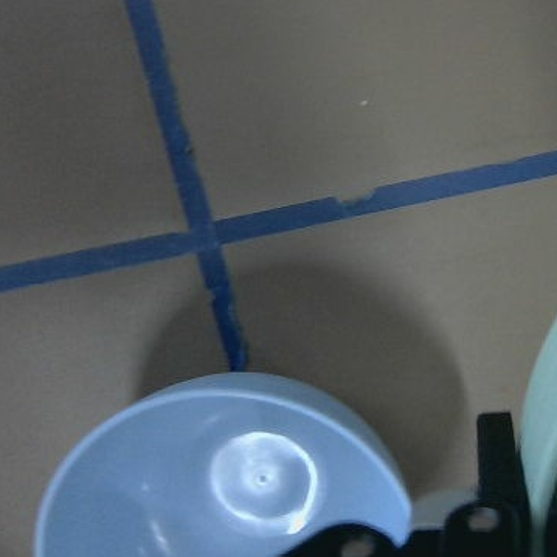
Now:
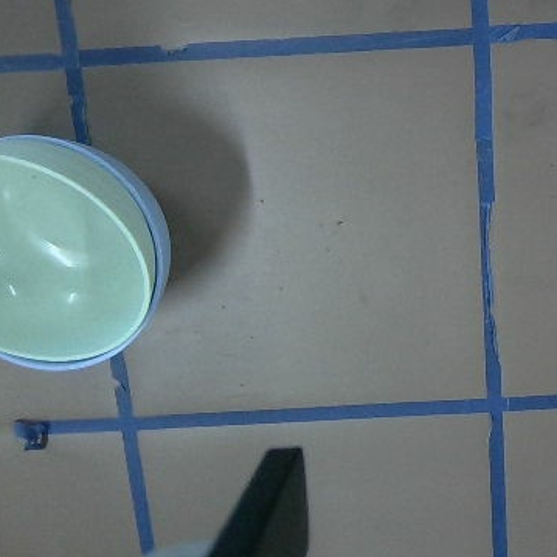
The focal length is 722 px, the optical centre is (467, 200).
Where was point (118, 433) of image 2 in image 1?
out of view
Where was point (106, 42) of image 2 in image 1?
[253, 205]
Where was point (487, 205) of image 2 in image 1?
out of view
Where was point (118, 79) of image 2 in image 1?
[277, 255]
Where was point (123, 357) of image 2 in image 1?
out of view
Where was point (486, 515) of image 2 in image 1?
out of view
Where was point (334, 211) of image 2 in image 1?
out of view
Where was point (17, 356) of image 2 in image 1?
out of view
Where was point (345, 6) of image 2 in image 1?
out of view
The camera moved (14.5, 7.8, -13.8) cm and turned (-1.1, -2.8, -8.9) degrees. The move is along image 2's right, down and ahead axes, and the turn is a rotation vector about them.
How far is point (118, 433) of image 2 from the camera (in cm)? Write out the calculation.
Same point in image 1: out of view, so can't triangulate
Depth ~ 48.2 cm
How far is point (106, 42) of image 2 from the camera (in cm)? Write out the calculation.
Same point in image 1: (253, 205)
Lens distortion: small
With the camera's turn undone = (253, 205) rotated by (1.1, 2.8, 8.9) degrees = (293, 161)
Disparity in x = 293 - 106 = 187 px
Pixels from centre = 293 - 467 = -174 px
Depth = (focal length * move right - pixels from centre * move ahead) / disparity = (722 * 14.5 - (-174) * (-13.8)) / 187 = (10469 - 2401.2) / 187 = 8067.8 / 187 = 43.1 cm
